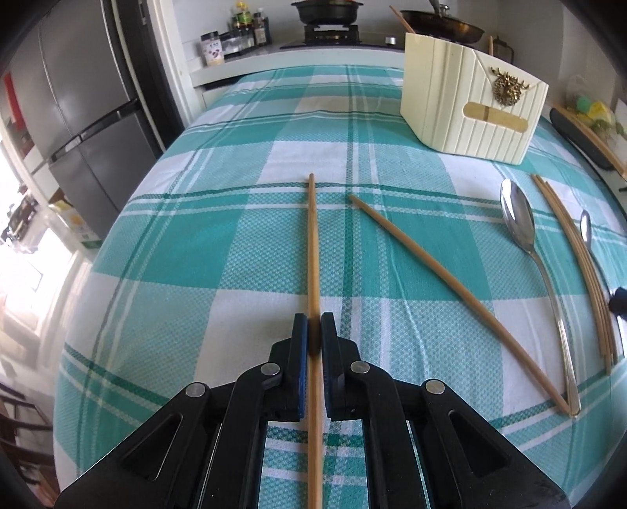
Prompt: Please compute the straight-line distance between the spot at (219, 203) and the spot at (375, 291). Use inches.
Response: 5.5 inches

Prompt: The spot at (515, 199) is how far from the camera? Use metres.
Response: 0.143 metres

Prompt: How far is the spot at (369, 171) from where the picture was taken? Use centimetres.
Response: 19.6 centimetres

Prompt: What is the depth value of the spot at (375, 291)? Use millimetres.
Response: 132 millimetres

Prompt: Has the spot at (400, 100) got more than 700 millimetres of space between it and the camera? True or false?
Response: false

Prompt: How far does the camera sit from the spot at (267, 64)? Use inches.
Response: 18.1 inches

